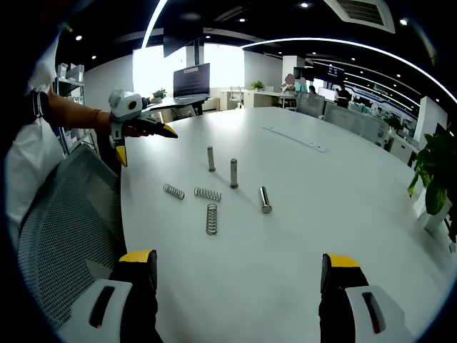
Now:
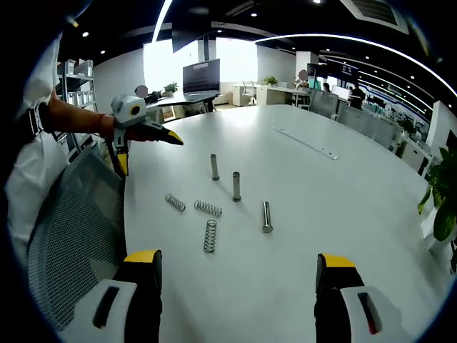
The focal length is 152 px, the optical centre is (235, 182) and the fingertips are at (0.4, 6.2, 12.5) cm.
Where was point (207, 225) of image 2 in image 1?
[208, 209]
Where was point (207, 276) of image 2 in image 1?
[211, 258]
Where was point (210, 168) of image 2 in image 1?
[206, 161]
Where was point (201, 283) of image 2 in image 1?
[204, 265]
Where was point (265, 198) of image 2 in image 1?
[262, 184]
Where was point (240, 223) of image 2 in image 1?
[240, 206]
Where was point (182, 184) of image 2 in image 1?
[180, 176]
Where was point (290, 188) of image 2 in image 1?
[284, 176]
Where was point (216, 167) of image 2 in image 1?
[212, 159]
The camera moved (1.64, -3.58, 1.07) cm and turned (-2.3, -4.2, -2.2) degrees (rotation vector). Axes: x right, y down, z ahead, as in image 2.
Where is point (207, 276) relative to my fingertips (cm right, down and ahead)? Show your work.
In image 1: (211, 258)
Lens distortion: too large to triangulate
Estimated depth ≈ 17.3 cm
Right of the camera ≈ -3.8 cm
Down from the camera ≈ 12.7 cm
From the fingertips = (right, down, depth) − fingertips = (-3.8, 12.7, 17.3) − (0.4, 6.2, 12.5) = (-4.2, 6.5, 4.8) cm
Would the fingertips close on that exact spot? no
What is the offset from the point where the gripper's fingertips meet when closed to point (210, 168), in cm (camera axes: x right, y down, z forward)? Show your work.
In image 1: (206, 161)
Lens distortion: small
Corrected for the turn = (206, 161) rotated by (2.3, 4.2, 2.2) degrees = (218, 154)
Disparity in y = 154 − 168 = -14 px
Pixels from centre = 154 − 182 = -28 px
Depth = (focal length × move down − pixels from centre × move ahead) / disparity = (152 × (-3.58) − (-28) × 1.07) / (-14) = (-544.16 − (-29.96)) / (-14) = -514.2 / (-14) = 36.7 cm
Right of the camera ≈ -6.2 cm
Down from the camera ≈ -3.3 cm
From the fingertips = (right, down, depth) − fingertips = (-6.2, -3.3, 36.7) − (0.4, 6.2, 12.5) = (-6.6, -9.5, 24.2) cm
Would the fingertips close on that exact spot? no
